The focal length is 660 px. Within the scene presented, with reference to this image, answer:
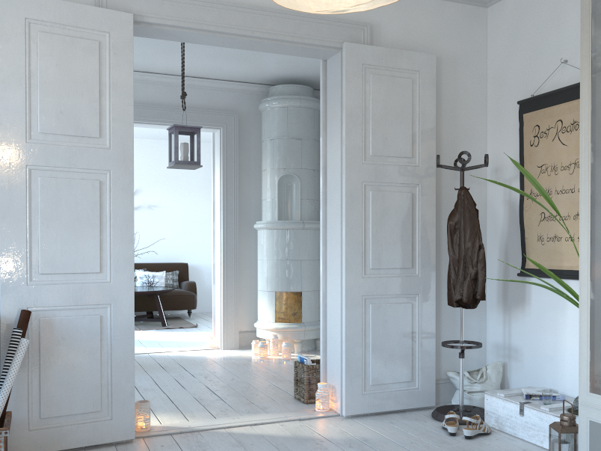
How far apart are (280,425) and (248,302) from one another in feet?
10.5

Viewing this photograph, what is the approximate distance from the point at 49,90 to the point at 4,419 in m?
1.64

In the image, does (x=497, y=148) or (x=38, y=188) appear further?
(x=497, y=148)

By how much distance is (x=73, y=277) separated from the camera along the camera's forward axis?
351cm

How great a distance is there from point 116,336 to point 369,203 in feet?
5.63

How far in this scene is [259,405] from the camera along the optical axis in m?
4.46

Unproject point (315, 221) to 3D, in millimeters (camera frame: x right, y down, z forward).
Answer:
(150, -37, 6748)

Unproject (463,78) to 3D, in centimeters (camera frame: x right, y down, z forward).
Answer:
(113, -101, 458)

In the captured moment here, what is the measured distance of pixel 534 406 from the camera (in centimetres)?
354

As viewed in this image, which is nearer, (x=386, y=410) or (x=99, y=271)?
(x=99, y=271)

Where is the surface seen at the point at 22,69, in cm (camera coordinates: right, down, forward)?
(-139, -78, 341)

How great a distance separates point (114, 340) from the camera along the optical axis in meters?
3.59

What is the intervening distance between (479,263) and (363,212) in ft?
2.55

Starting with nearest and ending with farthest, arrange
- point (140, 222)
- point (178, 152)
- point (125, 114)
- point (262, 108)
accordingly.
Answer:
point (125, 114), point (178, 152), point (262, 108), point (140, 222)

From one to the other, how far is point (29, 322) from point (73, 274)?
323mm

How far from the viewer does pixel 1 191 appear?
334cm

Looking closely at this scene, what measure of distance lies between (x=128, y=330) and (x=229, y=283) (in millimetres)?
3365

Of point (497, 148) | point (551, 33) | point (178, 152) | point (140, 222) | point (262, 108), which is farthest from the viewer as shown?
point (140, 222)

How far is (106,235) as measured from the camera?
11.8 ft

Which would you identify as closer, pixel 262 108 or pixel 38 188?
pixel 38 188

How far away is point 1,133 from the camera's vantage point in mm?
3351

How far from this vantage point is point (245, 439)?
3.67m

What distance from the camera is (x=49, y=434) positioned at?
134 inches
